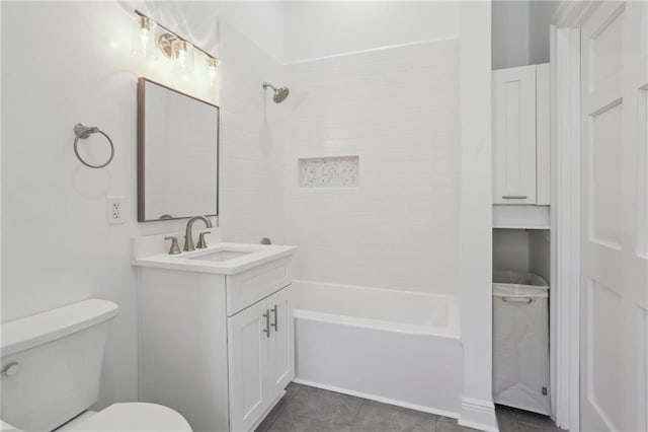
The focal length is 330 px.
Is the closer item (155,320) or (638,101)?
(638,101)

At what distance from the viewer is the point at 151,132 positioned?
1670 millimetres

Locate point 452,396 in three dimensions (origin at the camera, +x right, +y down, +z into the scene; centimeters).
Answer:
(73, 103, 186)

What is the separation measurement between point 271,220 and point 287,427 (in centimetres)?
157

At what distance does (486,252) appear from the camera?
177cm

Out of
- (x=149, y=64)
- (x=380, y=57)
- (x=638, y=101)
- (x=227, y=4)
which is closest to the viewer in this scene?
(x=638, y=101)

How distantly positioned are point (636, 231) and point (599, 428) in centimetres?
98

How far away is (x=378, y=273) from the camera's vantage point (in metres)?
2.80

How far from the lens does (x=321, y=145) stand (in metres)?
2.95

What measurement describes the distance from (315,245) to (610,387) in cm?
212

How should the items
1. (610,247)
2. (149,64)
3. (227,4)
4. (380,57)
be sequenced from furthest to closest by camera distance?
(380,57), (227,4), (149,64), (610,247)

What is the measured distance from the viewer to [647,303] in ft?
3.73

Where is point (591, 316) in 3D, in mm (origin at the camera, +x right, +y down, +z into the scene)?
(1332, 501, 1619)

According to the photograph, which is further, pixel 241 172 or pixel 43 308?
pixel 241 172

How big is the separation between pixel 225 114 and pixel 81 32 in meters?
0.95

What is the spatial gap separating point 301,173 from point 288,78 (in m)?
0.90

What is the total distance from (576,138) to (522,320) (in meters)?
1.05

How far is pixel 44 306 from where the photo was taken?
1240 mm

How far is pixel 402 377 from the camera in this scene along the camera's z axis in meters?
1.94

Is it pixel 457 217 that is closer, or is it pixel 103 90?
pixel 103 90

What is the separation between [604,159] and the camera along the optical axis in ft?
4.85

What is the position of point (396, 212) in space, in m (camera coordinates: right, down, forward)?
(0.61, -0.03, 2.73)

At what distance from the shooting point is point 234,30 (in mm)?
2299
